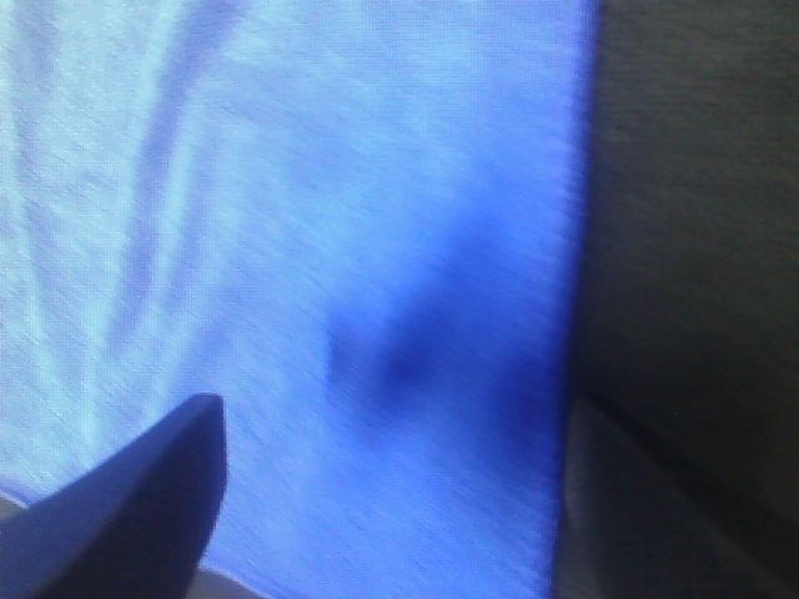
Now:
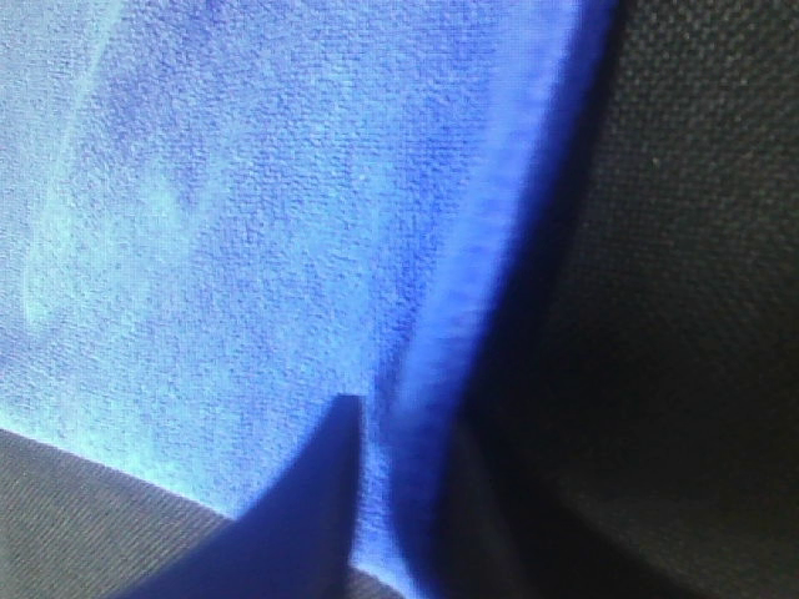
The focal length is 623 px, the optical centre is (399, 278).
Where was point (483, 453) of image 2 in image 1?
on the gripper
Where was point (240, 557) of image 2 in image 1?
on the gripper
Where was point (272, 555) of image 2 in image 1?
on the gripper
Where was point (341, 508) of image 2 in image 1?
on the gripper
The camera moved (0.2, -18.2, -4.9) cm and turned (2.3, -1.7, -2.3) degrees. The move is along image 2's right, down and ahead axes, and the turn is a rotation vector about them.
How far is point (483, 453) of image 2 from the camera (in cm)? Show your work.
In image 1: it moves with the camera, so can't triangulate
Estimated depth ~ 9.2 cm
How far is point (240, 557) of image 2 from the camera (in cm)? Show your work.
In image 1: it moves with the camera, so can't triangulate
Estimated depth ~ 6.7 cm
